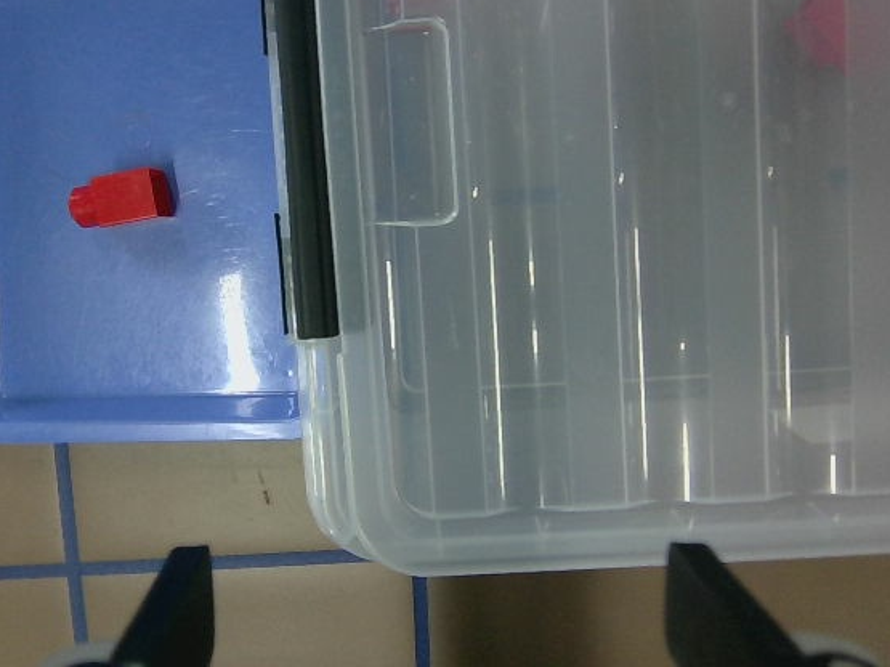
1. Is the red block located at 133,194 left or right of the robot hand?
Left.
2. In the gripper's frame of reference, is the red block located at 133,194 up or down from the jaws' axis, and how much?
Up 8.1 centimetres.
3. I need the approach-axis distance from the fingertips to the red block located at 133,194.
Around 30.6 centimetres.
